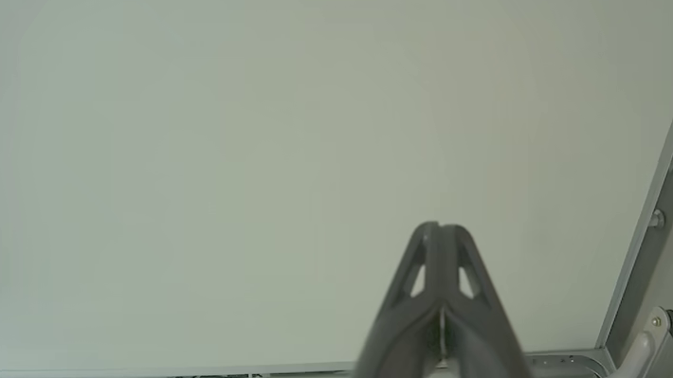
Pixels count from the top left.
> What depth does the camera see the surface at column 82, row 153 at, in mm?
around 680 mm
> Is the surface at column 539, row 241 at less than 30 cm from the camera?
no
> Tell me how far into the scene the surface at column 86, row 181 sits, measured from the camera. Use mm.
around 703 mm
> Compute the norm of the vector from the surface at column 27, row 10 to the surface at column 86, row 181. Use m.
around 0.223 m
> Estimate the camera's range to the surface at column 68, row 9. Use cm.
around 58.6 cm
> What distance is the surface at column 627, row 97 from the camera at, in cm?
around 57.4 cm
